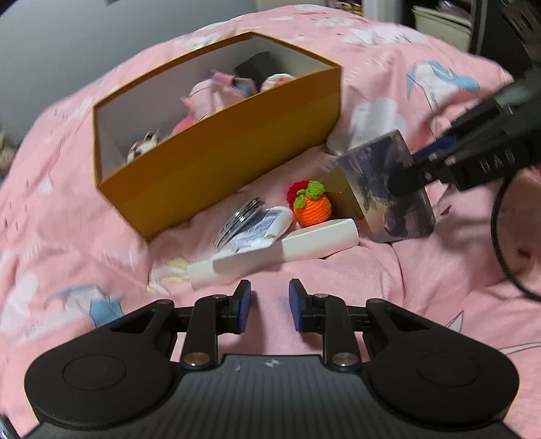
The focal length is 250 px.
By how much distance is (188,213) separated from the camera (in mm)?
290

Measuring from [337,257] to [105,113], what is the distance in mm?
396

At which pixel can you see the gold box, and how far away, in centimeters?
(341, 197), 25.8 centimeters

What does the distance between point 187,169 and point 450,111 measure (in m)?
0.322

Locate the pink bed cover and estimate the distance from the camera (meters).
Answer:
(337,269), 0.186 meters

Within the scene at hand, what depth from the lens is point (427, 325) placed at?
7.0 cm

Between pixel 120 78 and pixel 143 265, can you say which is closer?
pixel 143 265

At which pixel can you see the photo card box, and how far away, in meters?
(389, 189), 0.181 meters

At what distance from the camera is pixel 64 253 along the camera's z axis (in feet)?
0.708

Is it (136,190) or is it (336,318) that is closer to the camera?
(336,318)

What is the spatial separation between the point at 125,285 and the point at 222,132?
0.193 m

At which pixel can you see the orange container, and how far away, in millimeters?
(236, 161), 276 millimeters

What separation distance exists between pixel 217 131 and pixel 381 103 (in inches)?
8.93

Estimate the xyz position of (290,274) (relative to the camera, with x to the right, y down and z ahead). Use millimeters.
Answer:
(15, 38, 193)

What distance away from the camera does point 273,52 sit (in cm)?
34.0

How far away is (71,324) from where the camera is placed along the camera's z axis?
14.0cm

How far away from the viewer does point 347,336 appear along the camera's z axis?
7.1cm

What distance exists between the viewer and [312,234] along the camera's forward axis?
0.719 feet

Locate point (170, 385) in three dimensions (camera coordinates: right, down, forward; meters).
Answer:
(-0.024, 0.038, 0.048)

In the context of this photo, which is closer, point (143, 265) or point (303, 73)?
point (143, 265)

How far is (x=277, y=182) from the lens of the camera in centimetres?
30.4
